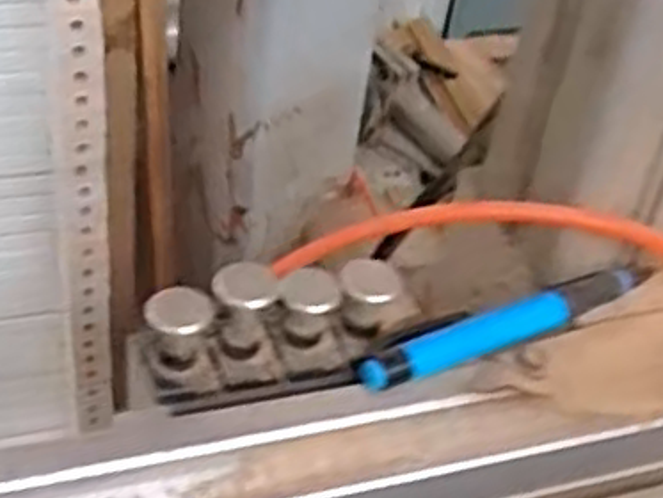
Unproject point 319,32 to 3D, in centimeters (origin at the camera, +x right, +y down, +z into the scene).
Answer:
(-1.1, -18.6, 86.7)

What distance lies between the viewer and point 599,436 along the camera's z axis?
0.33 meters

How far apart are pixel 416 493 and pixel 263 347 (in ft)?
0.21

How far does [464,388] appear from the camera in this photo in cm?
32.4

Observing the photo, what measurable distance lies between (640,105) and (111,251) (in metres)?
0.38

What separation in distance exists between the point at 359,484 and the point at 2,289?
1.491ft

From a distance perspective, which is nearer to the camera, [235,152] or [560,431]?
[560,431]

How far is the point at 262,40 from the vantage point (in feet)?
2.83

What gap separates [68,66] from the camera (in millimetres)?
524

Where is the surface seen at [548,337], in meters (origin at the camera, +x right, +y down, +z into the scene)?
(0.073, 0.030, 0.344)

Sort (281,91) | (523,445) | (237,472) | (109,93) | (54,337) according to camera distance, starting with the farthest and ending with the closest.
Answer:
(281,91) → (54,337) → (109,93) → (523,445) → (237,472)

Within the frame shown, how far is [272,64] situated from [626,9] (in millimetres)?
605

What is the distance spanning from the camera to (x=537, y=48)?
0.35 metres

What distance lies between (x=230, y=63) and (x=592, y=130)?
59.8 cm

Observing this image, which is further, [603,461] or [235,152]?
[235,152]

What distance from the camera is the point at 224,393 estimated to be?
309 mm

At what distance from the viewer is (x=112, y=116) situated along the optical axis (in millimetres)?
557

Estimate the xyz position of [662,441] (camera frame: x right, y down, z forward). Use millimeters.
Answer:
(112, 65, 348)

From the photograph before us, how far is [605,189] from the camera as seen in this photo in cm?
33.9

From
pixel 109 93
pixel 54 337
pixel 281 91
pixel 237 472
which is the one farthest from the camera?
pixel 281 91

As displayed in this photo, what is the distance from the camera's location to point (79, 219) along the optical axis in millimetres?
586

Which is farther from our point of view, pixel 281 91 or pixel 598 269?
pixel 281 91

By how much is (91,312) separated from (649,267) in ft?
1.21
